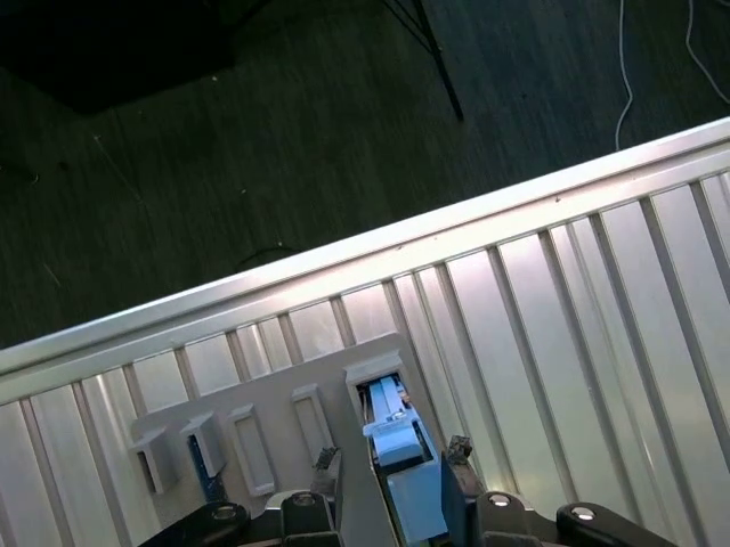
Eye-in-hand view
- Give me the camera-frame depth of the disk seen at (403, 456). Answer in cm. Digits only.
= 16.6
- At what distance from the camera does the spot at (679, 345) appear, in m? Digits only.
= 0.327
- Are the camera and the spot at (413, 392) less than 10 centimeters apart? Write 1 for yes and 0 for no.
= 0
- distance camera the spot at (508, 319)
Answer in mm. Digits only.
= 328
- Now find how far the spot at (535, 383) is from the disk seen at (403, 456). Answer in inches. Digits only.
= 7.7
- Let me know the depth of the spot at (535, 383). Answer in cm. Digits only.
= 32.7
